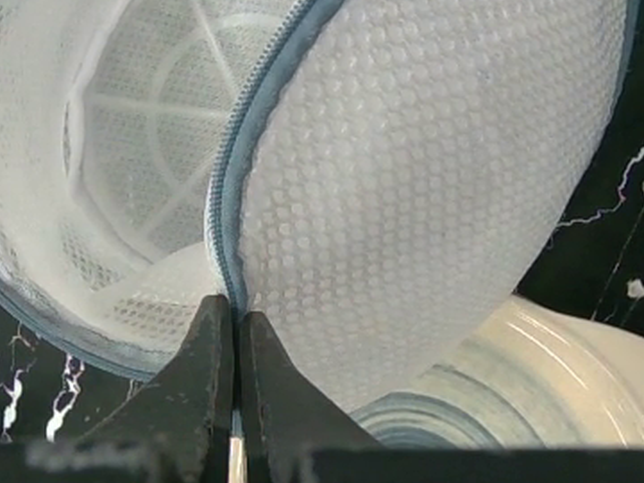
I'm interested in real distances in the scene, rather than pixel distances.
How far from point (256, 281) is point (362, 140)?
1.32 inches

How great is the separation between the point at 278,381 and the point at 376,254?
0.056 metres

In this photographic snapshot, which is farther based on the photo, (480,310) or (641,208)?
(641,208)

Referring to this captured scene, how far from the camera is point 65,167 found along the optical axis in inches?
8.36

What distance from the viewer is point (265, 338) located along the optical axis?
0.392 feet

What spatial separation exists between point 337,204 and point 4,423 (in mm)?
320

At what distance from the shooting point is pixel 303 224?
134 mm

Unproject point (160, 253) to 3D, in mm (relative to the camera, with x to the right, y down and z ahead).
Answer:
(-52, 4, 220)

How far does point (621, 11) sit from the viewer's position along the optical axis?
0.180 m

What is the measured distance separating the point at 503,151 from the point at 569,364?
114 mm

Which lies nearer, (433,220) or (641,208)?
(433,220)

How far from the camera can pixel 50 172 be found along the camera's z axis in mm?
210

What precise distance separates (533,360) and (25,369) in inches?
10.45

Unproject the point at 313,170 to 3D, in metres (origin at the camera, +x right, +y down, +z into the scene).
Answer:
(-0.002, -0.013, 0.131)

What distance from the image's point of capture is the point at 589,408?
0.247 meters

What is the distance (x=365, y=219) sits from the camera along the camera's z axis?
0.143m

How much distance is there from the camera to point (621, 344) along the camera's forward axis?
9.17 inches

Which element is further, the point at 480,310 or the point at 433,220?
the point at 480,310

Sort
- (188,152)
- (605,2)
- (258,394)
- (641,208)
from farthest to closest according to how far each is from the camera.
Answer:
(641,208) > (188,152) > (605,2) > (258,394)

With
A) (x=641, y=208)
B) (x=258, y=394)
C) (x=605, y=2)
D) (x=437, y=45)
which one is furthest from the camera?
(x=641, y=208)

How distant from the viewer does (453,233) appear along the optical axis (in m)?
0.161

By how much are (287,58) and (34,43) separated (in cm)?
11.4

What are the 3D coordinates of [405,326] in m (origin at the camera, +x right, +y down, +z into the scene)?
(0.019, 0.020, 0.169)
